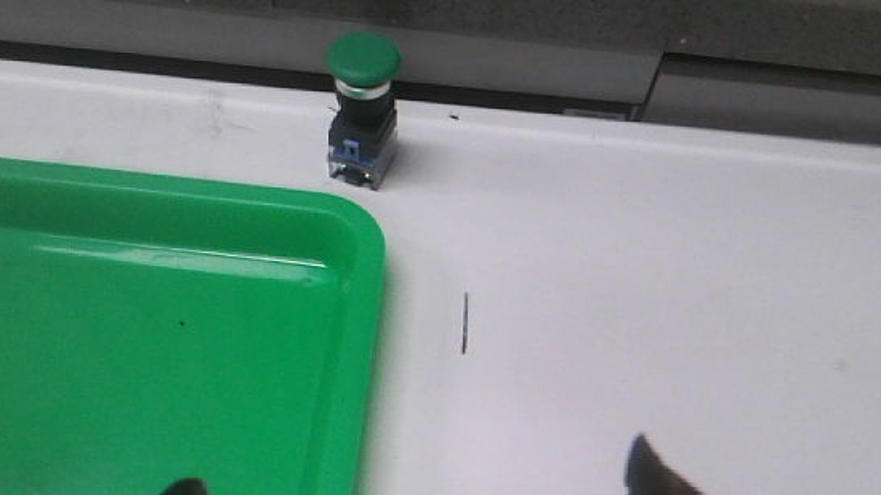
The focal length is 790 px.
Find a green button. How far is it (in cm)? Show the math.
Position in the image: (364, 60)
Edges: (329, 60), (399, 60)
Size in pixels = 399 − 329 = 70 px
Real size ≈ 3.5 cm
Distance from the camera = focal length × real size ÷ size in pixels = 790 × 3.5 ÷ 70 = 39.5 cm
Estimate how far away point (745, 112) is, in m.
0.493
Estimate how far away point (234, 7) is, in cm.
44.7
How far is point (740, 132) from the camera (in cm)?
50.3
